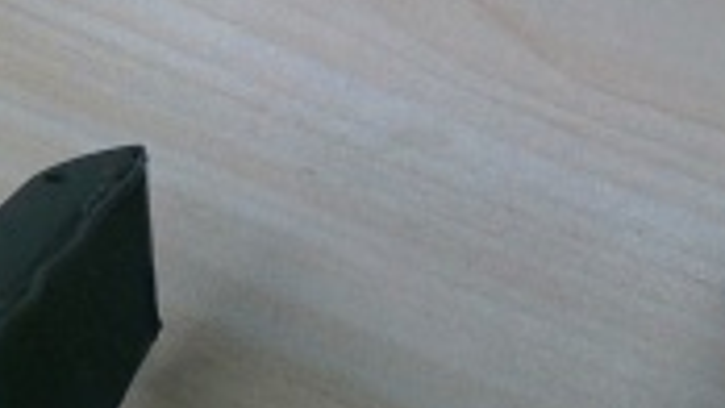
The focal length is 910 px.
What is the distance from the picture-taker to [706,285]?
112 mm

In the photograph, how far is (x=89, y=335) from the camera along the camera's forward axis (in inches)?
3.10

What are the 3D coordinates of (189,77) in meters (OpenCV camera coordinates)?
(-0.025, -0.019, 0.132)

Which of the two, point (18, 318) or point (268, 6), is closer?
point (18, 318)

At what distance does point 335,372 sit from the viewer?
0.112 meters

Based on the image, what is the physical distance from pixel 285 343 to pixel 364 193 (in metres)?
0.023

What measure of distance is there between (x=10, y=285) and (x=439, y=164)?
0.067m

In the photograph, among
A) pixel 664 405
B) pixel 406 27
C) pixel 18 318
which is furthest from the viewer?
pixel 406 27

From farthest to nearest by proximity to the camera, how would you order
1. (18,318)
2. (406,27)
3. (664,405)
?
(406,27)
(664,405)
(18,318)

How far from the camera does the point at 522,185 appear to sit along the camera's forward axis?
0.394 ft

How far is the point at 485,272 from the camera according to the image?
0.116m

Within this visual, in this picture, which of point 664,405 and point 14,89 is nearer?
point 664,405

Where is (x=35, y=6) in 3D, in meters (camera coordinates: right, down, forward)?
(-0.051, -0.031, 0.141)

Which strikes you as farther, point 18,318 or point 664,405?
point 664,405

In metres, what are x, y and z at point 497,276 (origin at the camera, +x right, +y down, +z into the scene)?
(0.017, 0.009, 0.115)

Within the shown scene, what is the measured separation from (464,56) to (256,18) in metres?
0.032

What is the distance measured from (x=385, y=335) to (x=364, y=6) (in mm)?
51

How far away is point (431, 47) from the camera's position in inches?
5.14

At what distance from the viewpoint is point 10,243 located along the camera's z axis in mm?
74

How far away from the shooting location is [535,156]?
122mm

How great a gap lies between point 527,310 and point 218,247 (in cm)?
4.1

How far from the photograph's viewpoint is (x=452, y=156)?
0.123 m

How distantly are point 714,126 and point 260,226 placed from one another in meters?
0.063
